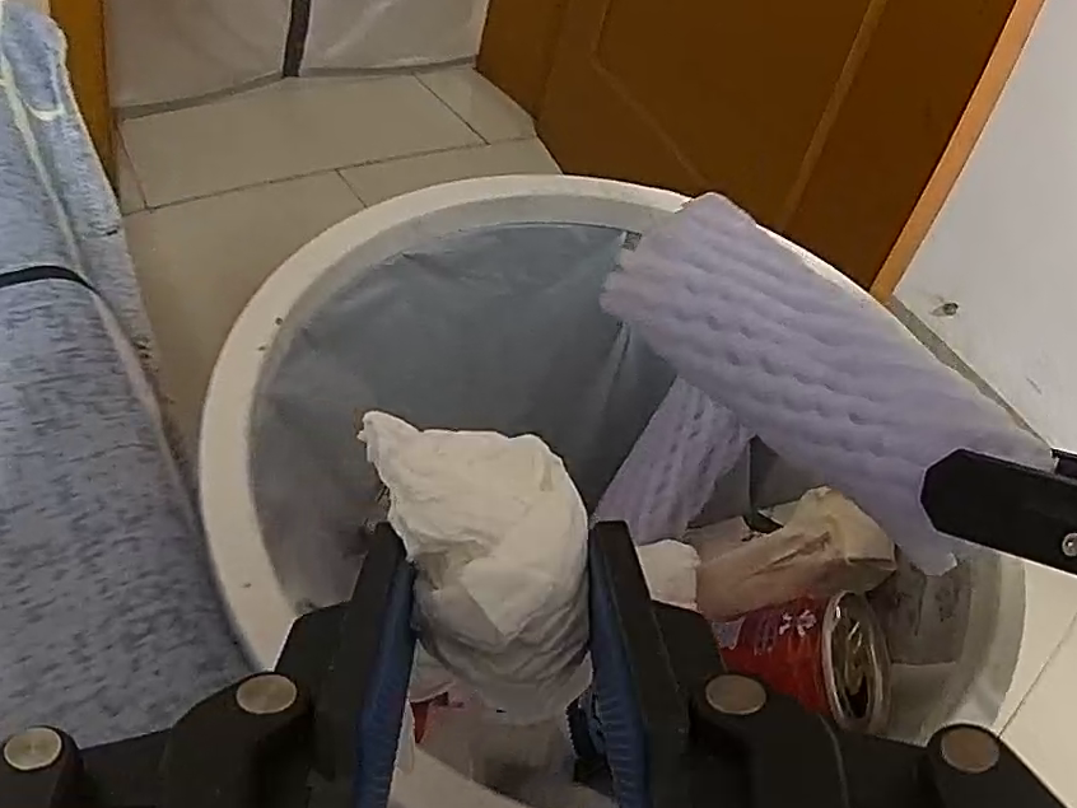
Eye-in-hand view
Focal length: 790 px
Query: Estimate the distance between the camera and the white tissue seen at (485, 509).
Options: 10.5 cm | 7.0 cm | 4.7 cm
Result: 10.5 cm
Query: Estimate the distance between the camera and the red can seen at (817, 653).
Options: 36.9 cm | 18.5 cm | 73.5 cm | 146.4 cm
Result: 18.5 cm
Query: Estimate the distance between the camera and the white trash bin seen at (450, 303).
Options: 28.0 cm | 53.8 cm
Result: 28.0 cm
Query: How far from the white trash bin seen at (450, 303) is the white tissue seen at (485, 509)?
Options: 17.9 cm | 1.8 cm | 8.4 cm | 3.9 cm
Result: 17.9 cm
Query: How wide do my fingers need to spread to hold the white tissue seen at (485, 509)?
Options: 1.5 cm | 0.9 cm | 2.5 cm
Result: 2.5 cm
